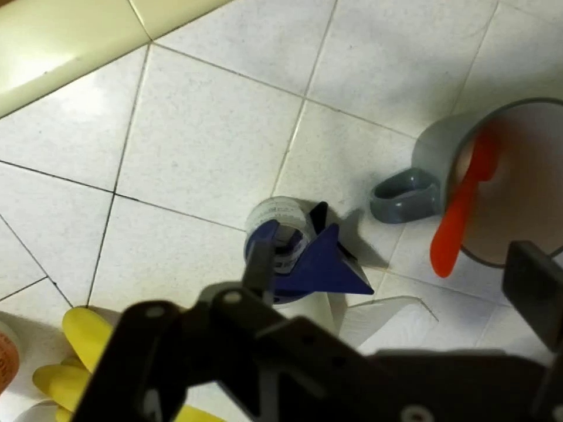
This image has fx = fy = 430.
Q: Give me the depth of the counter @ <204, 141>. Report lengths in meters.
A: 0.310 m.
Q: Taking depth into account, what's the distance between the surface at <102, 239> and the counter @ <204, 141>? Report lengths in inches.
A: 4.2 in.
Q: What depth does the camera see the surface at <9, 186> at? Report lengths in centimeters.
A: 31.0 cm.
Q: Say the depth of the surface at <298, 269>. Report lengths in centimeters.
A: 28.4 cm.
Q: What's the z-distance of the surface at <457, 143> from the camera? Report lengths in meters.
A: 0.224 m.
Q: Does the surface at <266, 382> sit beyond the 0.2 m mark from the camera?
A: No.
